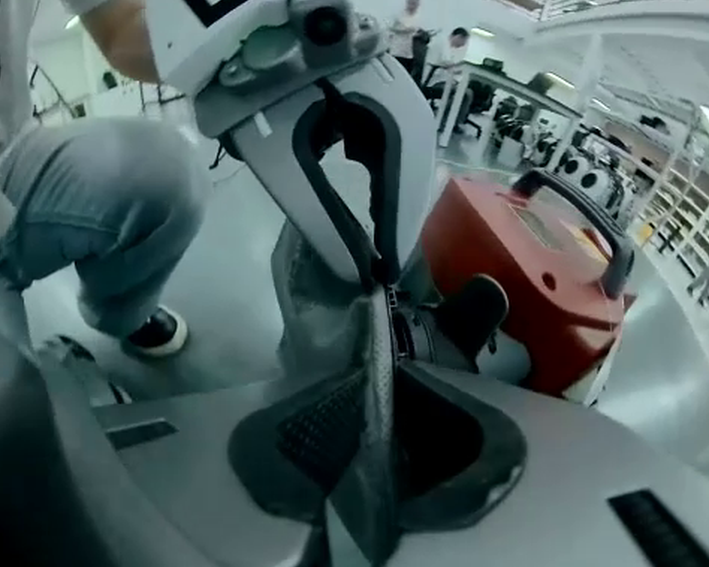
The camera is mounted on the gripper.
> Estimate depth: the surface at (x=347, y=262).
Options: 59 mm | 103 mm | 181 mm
103 mm
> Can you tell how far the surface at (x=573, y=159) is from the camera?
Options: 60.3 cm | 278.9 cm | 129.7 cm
129.7 cm
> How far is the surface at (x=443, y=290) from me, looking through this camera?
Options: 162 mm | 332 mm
162 mm
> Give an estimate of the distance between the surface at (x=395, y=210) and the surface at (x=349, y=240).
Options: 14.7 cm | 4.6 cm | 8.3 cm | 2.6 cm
2.6 cm
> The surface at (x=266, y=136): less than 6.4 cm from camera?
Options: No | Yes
No
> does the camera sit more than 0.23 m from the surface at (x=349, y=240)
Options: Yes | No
No
